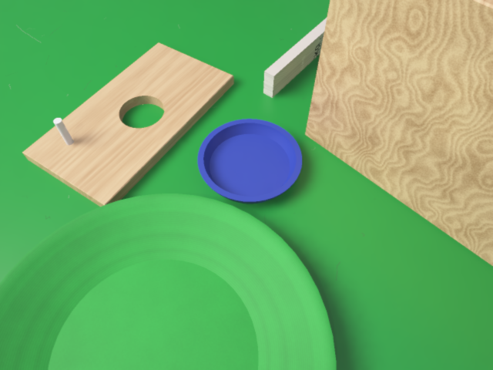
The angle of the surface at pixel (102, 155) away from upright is 90 degrees.
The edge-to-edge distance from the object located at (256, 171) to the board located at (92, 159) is 0.021 meters.
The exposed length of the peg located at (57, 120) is 0.021 meters.
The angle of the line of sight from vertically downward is 34 degrees.
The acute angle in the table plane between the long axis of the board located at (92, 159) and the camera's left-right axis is 57 degrees.
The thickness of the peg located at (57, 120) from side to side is 0.005 meters.
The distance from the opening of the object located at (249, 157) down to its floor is 0.008 meters.
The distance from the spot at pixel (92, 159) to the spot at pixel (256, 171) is 0.107 meters.
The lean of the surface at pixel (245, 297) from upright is 69 degrees.
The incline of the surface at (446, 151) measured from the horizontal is 90 degrees.
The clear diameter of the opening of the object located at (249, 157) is 0.060 meters.
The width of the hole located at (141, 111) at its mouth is 0.032 meters.
